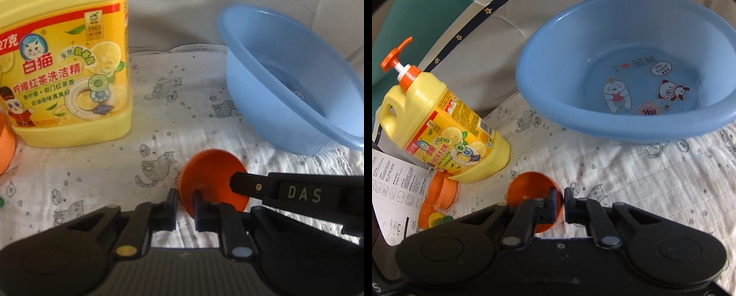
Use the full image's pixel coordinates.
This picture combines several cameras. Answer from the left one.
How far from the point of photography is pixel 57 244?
0.055 meters

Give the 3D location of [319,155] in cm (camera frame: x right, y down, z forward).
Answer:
(19.7, 1.2, 23.3)

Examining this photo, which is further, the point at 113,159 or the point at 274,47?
the point at 274,47

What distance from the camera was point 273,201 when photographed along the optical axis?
0.094 m

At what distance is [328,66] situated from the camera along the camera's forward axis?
0.850 feet

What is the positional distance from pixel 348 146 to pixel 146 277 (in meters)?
0.197

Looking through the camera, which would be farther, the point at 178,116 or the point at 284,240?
the point at 178,116

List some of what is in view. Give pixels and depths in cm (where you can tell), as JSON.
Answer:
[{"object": "small dark-orange bowl", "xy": [212, 175], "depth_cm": 16.6}, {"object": "yellow detergent jug", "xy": [57, 66], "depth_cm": 11.9}, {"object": "big blue basin", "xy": [296, 90]}]

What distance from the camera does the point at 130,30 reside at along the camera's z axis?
242 millimetres

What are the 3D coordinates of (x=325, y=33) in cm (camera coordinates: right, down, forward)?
(28.9, -22.9, 26.6)

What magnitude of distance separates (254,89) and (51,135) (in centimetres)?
21.5

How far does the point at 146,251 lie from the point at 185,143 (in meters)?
0.160

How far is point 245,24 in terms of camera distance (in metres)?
0.249

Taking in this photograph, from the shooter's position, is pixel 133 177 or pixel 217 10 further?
pixel 217 10

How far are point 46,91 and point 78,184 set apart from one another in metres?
0.094

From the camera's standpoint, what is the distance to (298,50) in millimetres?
282

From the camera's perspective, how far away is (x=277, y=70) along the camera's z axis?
0.321m

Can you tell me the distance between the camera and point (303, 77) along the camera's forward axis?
31.0cm
